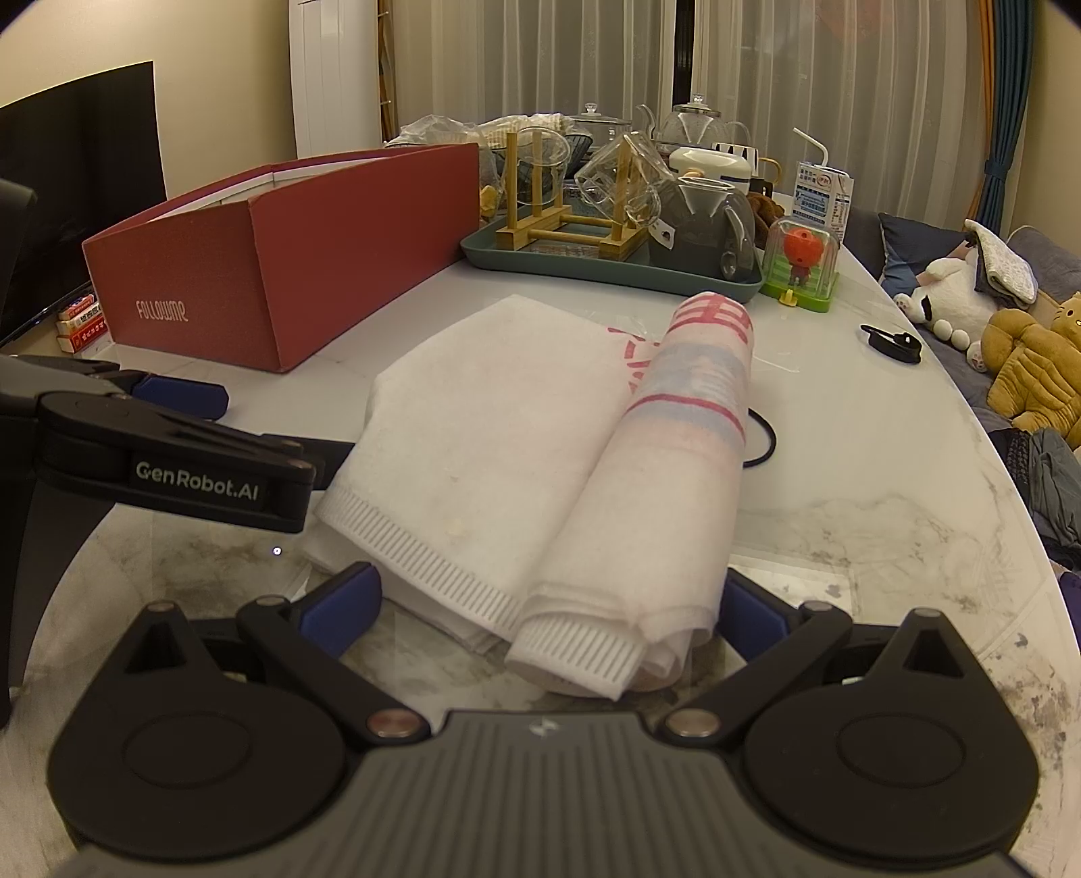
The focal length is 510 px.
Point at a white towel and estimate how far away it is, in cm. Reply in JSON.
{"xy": [625, 589], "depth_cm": 10.9}
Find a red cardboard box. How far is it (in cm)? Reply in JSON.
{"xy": [257, 266], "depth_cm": 21.4}
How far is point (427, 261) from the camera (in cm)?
36.1
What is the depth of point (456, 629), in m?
0.137
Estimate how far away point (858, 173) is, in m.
1.528
